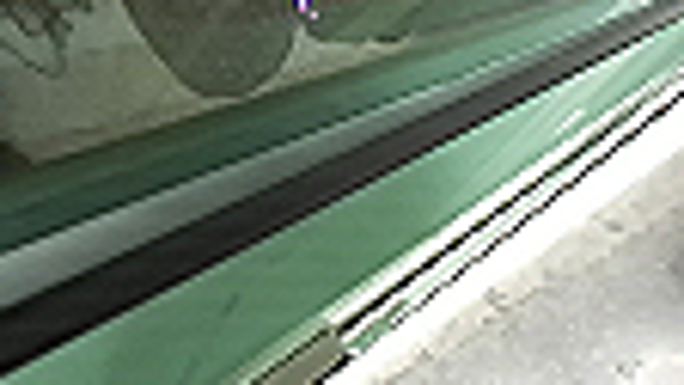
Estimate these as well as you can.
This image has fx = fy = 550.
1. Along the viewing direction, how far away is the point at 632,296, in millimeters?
The point at 632,296 appears at a camera distance of 953 millimeters.
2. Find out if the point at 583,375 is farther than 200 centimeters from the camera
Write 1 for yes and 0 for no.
0
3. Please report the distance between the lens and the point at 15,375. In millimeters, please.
Looking through the camera, the point at 15,375 is about 139 millimeters away.
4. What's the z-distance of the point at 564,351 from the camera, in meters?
Along the camera's viewing axis, the point at 564,351 is 1.035 meters out.
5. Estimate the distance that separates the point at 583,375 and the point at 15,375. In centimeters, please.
As the crow flies, the point at 583,375 to the point at 15,375 is 106.1 centimeters.
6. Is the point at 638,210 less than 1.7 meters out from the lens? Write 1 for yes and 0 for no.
1
